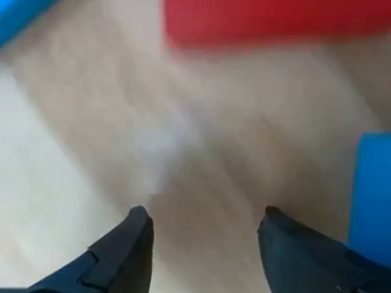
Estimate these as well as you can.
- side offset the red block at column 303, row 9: 2.6cm right.
